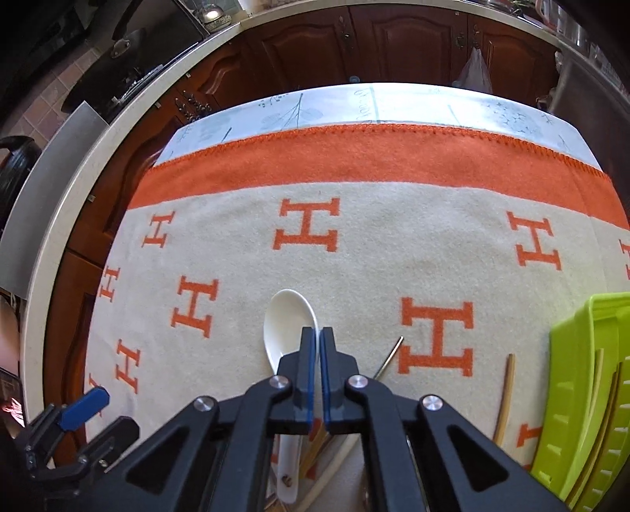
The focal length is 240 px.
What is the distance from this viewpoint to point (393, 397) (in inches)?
2.74

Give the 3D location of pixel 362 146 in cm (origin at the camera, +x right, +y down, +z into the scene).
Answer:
(4.0, -10.9, 18.6)

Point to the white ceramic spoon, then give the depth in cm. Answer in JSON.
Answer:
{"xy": [284, 326], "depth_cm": 14.5}

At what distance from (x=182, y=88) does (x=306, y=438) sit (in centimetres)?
65.3

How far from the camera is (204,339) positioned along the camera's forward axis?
0.16 m

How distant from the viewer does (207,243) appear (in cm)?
19.1

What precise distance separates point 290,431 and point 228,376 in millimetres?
95

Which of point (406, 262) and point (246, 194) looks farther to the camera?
point (246, 194)

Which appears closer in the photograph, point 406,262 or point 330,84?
point 406,262

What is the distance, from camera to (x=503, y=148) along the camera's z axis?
151 mm

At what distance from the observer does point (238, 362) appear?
0.15m

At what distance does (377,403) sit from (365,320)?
72 mm

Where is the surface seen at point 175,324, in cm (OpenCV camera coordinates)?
(-11.6, 4.3, 17.2)

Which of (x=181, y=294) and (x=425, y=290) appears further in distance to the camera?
(x=181, y=294)

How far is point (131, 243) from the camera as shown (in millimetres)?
232

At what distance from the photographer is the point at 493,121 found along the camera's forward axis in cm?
16.9

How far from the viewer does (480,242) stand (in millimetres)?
133

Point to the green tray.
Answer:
[582,394]

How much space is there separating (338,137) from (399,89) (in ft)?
0.42
